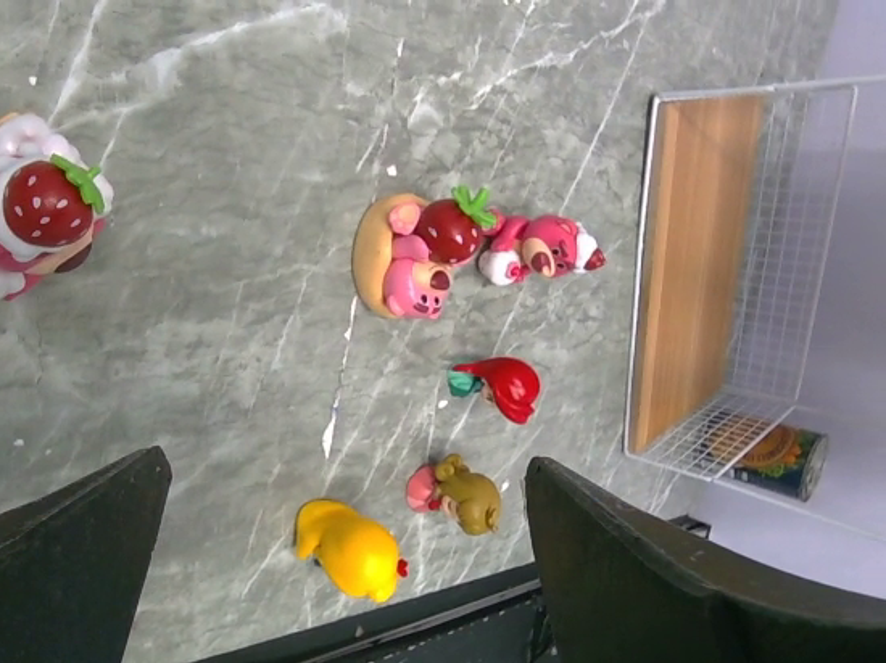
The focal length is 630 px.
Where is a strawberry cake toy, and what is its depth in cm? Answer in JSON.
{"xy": [10, 210], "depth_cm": 15.6}
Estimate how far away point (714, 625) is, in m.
0.066
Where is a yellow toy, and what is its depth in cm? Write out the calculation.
Location: (355, 547)
Edge pixels: (300, 511), (396, 585)
Span in pixels = sqrt((396 - 300)^2 + (585 - 511)^2) = 121 px
True span: about 6.2 cm
Distance from the camera = focal length * true span / span in pixels = 630 * 6.2 / 121 = 32.3 cm
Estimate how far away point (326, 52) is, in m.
0.275
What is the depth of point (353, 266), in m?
0.313
